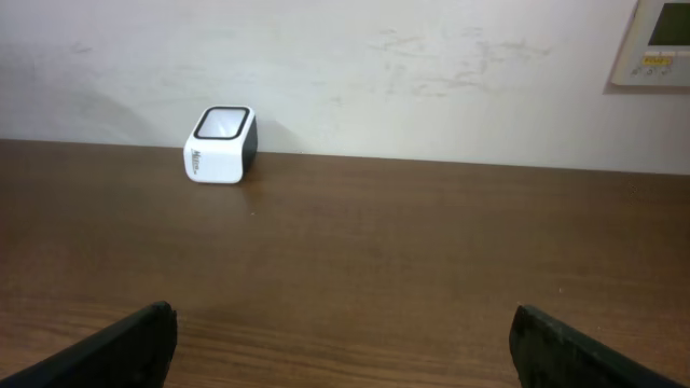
Of the spot at pixel (668, 352) and the spot at pixel (253, 108), the camera is closer to the spot at pixel (668, 352).
Of the spot at pixel (265, 334) and the spot at pixel (205, 107), the camera is closer to the spot at pixel (265, 334).
Of the spot at pixel (119, 106) and the spot at pixel (238, 319), the camera is closer to the spot at pixel (238, 319).
The 3D distance between the spot at pixel (265, 334) and the spot at pixel (119, 106) comes to 580 mm.
Straight-line distance, the spot at pixel (107, 313) to the spot at pixel (253, 108): 406 mm.
A string stretched from the spot at pixel (668, 352) to the spot at pixel (238, 319) would measure 357 mm.
The range from the camera to the spot at pixel (107, 313) is 315 mm.
